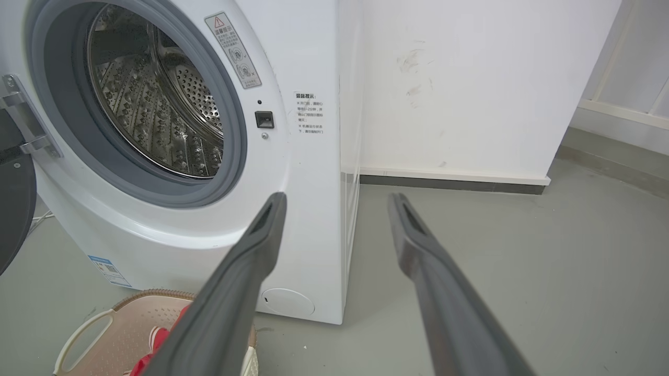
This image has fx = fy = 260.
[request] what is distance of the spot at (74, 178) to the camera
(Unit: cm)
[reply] 47 centimeters.
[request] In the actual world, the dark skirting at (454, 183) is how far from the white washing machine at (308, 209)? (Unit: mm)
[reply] 774 millimeters.
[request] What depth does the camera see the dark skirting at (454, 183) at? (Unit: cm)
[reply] 97 centimeters.
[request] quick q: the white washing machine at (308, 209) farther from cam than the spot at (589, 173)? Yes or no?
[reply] No.
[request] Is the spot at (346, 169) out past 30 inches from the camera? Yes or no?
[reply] No.
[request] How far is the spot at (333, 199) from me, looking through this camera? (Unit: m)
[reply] 0.36 meters.
